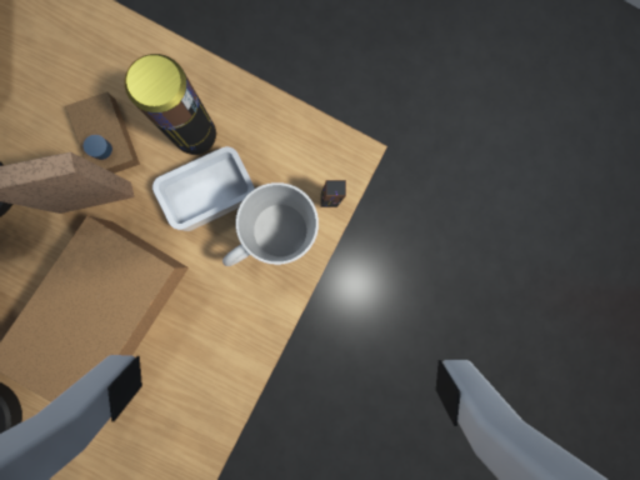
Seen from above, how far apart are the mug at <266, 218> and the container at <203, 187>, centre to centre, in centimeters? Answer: 9.8
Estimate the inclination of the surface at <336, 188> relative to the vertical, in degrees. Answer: 89
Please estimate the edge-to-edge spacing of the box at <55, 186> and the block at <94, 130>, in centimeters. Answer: 1.3
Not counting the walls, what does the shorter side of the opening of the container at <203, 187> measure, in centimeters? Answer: 5.3
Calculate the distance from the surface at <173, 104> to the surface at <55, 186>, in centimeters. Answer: 13.9
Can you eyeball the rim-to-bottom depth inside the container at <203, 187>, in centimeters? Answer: 2.2
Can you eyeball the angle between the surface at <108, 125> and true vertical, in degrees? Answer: 90
